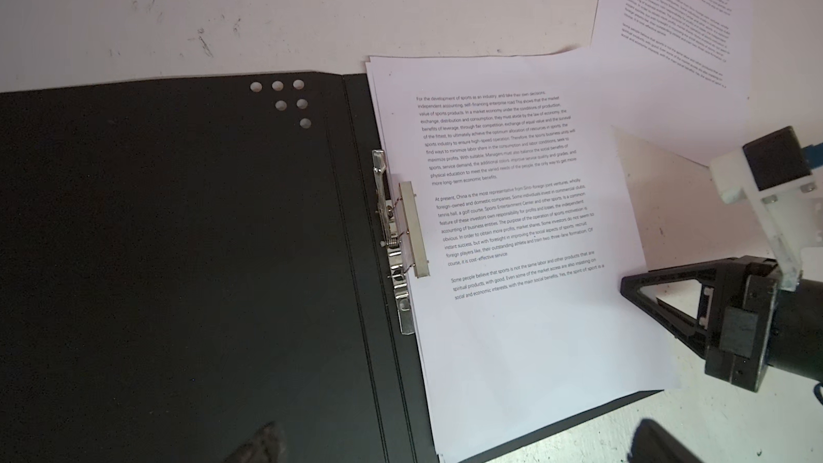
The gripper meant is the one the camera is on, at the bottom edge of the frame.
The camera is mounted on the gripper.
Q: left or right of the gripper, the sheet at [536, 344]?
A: right
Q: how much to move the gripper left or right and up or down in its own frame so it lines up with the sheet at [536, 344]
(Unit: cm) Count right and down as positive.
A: (7.2, 11.4)
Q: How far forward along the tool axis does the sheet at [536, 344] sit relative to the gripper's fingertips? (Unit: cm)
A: 16.7
